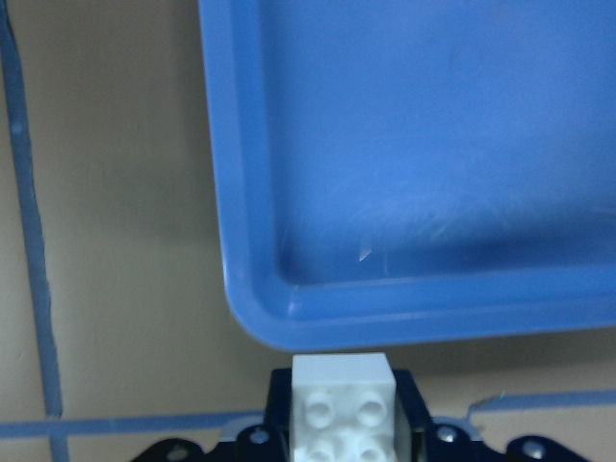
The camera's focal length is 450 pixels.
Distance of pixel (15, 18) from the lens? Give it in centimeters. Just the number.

22.4

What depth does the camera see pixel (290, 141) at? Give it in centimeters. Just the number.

23.9

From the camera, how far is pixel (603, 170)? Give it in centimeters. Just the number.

25.0

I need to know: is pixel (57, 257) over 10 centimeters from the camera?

yes

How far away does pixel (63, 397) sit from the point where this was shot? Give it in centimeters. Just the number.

25.7

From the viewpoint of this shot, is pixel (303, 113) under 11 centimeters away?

no

